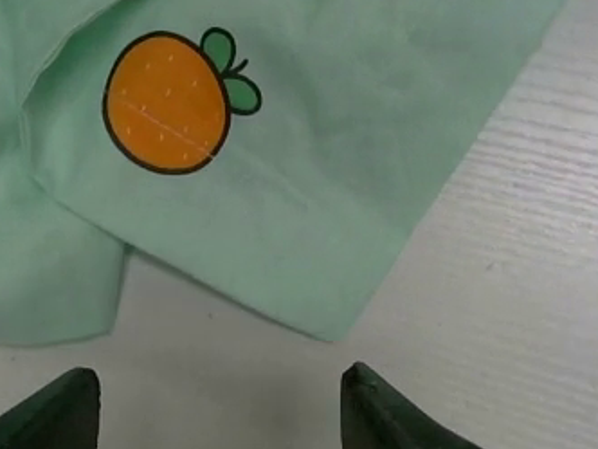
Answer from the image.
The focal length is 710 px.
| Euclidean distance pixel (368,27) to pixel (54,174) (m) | 0.10 |
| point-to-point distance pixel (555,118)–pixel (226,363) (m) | 0.10 |
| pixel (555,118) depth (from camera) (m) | 0.18 |
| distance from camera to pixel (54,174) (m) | 0.20 |
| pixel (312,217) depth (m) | 0.19 |
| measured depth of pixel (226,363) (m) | 0.19 |
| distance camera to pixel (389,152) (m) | 0.19 |
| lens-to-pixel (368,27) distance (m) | 0.19 |
